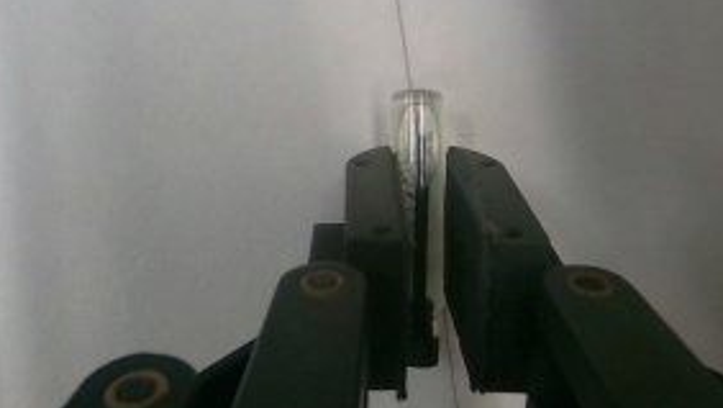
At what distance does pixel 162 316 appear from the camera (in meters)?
0.119

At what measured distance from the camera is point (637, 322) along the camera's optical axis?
0.062m

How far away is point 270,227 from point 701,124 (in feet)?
0.314

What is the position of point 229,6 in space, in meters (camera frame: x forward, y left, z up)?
(0.121, 0.029, 0.044)

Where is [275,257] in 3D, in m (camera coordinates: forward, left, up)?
(0.119, 0.018, -0.011)

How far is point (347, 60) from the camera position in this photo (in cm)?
12.0

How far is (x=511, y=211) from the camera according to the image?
0.260 ft

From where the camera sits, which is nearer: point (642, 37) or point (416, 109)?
point (416, 109)

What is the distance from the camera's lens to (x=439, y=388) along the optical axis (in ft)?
0.385

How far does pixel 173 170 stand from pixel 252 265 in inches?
1.05

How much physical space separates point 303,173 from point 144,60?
0.142 ft

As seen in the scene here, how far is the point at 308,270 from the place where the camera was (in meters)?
0.072

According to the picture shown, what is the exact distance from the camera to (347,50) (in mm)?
120

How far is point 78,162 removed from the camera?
0.120m

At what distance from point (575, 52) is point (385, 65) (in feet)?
0.137

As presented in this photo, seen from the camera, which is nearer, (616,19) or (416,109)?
(416,109)

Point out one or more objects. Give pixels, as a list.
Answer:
- small clear tube (416, 119)
